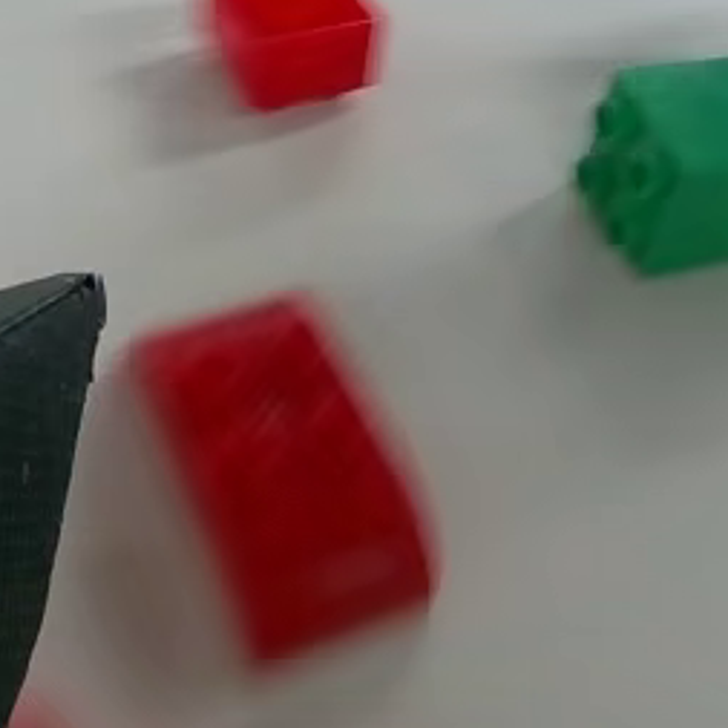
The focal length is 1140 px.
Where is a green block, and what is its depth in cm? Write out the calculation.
Location: (709, 159)
Edges: (695, 60), (724, 260)
Size in the image = √((724 - 695)² + (260 - 60)²) = 202 px
Real size ≈ 4.2 cm
Distance = focal length · real size / size in the image = 1140 · 4.2 / 202 = 23.7 cm
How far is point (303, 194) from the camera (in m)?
0.237
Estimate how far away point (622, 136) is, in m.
0.233
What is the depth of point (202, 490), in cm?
16.5
